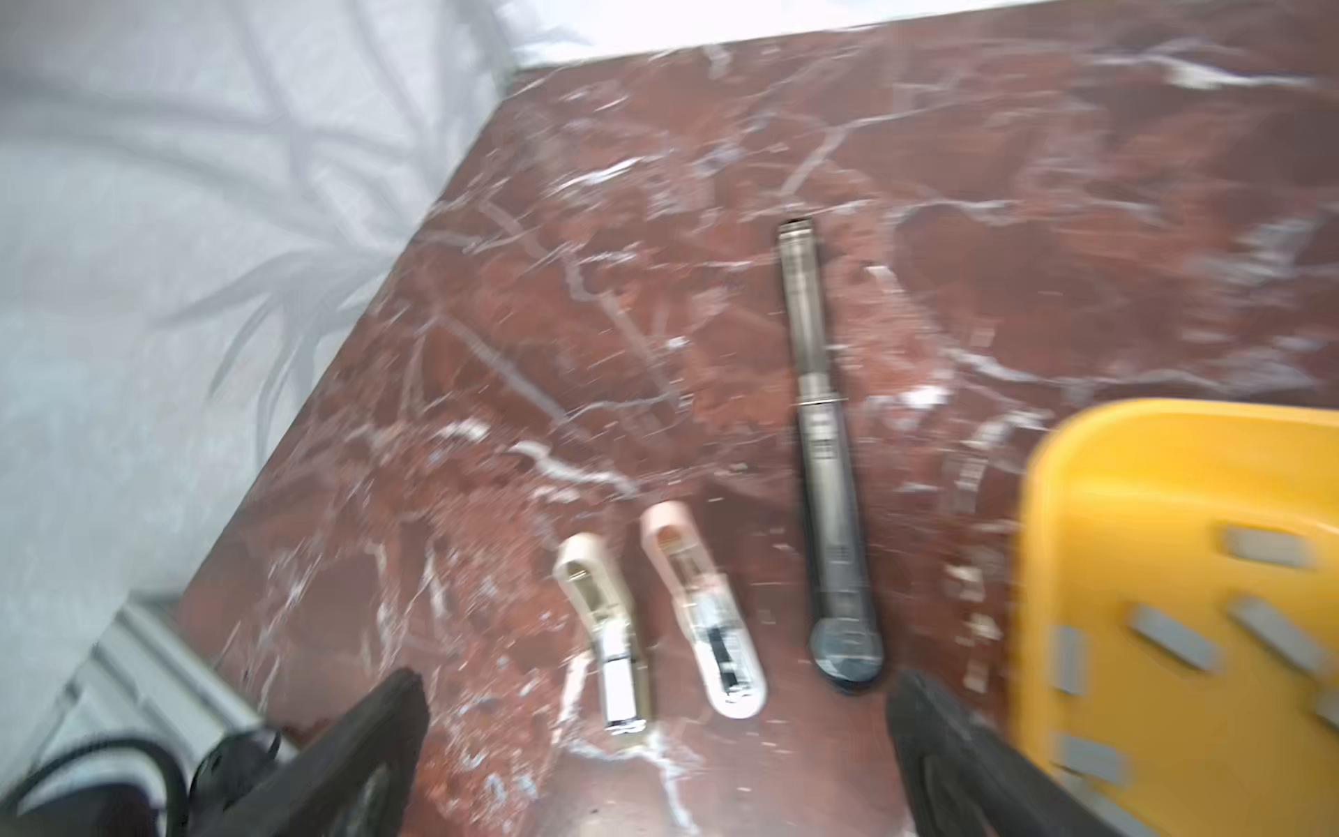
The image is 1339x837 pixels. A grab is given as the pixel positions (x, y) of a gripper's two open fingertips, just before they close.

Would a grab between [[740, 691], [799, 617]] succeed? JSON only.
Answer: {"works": false, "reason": "finger_hits_object"}

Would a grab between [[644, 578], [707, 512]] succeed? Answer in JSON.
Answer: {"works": true}

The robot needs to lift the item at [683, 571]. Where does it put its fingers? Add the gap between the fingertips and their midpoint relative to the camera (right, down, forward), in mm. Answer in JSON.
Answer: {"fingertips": [[637, 587], [736, 538]], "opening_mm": 59, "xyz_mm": [18, 71, 254]}

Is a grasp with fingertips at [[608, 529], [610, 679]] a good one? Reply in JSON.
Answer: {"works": true}

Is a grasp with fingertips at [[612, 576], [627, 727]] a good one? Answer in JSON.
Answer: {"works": false, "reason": "finger_hits_object"}

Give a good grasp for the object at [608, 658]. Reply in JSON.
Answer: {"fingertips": [[558, 585], [640, 577]]}

